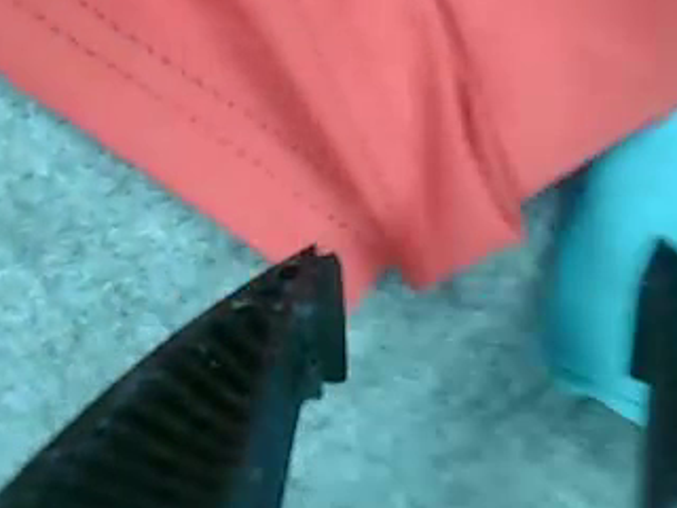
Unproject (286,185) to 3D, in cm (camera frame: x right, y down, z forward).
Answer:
(-0.9, -1.1, 15.8)

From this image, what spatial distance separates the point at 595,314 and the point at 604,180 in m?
0.02

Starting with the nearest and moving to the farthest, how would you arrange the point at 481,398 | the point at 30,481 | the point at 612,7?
the point at 30,481
the point at 612,7
the point at 481,398

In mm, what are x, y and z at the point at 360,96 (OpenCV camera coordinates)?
(3, -23, 140)

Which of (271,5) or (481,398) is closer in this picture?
(271,5)

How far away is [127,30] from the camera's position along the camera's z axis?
5.70 inches

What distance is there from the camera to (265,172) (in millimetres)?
157

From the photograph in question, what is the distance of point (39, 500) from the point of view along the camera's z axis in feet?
0.30

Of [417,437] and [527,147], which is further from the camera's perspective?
[417,437]

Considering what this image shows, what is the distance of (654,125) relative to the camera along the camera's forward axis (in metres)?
0.15

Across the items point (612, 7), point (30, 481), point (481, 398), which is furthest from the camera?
point (481, 398)

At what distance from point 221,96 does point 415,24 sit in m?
0.03

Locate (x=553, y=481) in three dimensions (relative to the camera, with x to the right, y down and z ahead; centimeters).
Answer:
(4.3, 4.5, 19.3)

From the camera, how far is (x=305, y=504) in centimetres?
18.7

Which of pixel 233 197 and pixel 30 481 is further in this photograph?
pixel 233 197

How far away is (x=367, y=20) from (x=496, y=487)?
3.94 inches

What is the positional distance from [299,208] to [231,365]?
0.05 meters

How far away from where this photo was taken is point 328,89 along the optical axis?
13.9 centimetres

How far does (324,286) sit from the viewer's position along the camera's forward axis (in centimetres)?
12.6

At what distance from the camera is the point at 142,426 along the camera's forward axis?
10.0cm

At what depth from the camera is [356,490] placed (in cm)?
18.7

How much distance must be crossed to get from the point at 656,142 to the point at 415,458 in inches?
2.96

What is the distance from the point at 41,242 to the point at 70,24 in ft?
0.12
